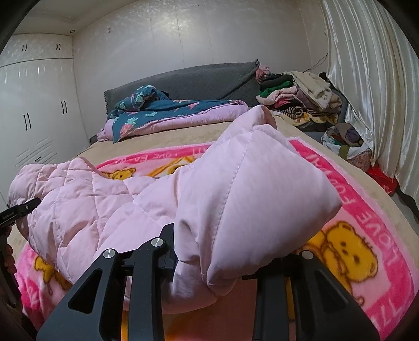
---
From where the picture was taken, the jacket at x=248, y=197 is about 0.2 ft away.
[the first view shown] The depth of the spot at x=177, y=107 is 4.4 ft.
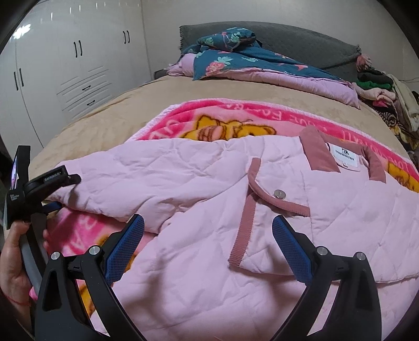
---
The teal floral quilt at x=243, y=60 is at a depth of 2.9 ft.
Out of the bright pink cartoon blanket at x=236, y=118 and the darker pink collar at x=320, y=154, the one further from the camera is the bright pink cartoon blanket.
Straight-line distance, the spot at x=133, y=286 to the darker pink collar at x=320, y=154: 1.1 ft.
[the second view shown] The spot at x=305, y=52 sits 3.5 ft from the camera.
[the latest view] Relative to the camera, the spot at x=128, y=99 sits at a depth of 2.6 ft.
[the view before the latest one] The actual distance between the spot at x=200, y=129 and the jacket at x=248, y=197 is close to 3.5 ft.
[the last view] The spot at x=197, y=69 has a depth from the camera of 3.3 ft.
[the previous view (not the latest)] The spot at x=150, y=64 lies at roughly 5.8 ft from the camera.
